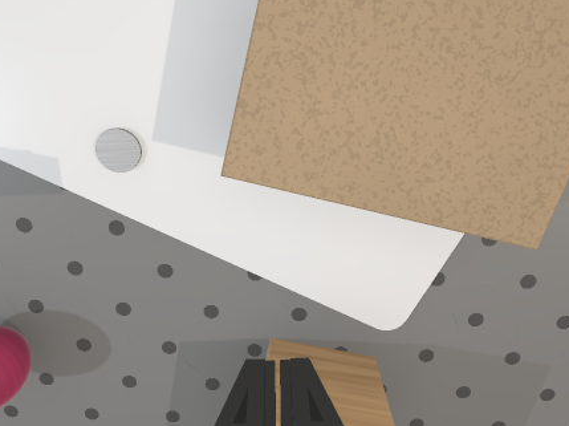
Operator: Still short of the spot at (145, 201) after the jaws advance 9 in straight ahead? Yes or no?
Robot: no
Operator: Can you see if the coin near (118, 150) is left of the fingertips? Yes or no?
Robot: yes
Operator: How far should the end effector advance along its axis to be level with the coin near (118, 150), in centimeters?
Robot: ~11.8 cm
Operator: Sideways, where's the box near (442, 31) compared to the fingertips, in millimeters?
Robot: right 53 mm
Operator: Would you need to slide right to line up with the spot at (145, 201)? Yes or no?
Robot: no
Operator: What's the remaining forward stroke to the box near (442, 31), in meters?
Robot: ~0.073 m
